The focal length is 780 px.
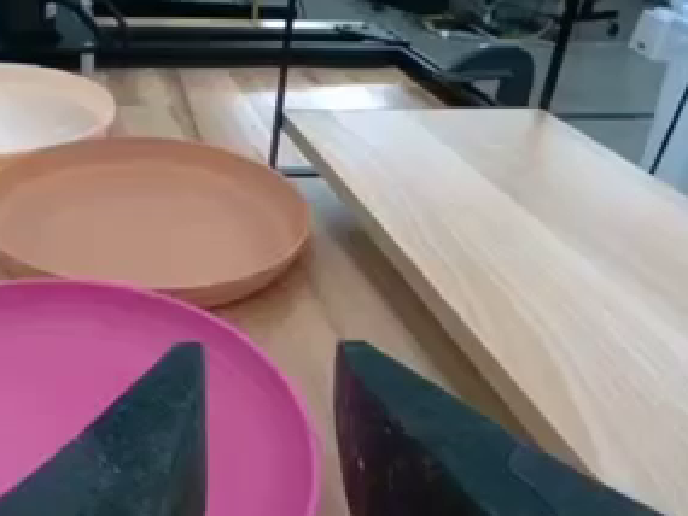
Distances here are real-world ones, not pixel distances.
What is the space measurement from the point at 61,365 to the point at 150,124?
0.960 feet

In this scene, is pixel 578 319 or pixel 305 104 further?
pixel 305 104

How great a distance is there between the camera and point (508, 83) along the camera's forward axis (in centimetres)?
73.2

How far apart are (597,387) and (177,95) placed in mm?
438

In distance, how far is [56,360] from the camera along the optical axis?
33.3 cm

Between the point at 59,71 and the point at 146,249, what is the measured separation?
25.8 cm

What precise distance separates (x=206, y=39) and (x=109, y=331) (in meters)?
0.47

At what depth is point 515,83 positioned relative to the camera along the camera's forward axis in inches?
28.87

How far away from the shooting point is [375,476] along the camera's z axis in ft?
0.29

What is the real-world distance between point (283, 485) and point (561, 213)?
26.1cm

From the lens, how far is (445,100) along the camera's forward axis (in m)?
0.73

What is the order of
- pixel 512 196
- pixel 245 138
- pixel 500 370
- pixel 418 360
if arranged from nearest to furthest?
pixel 500 370 < pixel 418 360 < pixel 512 196 < pixel 245 138

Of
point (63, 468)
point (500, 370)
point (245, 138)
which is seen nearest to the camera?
point (63, 468)

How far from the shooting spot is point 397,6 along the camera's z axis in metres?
3.96

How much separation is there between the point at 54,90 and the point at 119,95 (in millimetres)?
55

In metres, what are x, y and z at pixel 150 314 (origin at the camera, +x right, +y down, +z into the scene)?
(-0.088, 0.026, 0.346)

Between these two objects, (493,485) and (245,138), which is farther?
(245,138)

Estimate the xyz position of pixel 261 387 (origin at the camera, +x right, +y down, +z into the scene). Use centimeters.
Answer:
(-3.4, 5.3, 31.9)

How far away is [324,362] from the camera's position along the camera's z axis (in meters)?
0.37

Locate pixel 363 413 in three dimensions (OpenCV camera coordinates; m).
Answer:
(0.002, 0.018, 0.093)

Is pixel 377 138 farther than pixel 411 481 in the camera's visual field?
Yes

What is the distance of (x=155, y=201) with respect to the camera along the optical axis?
0.48 m

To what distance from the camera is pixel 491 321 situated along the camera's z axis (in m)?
0.36
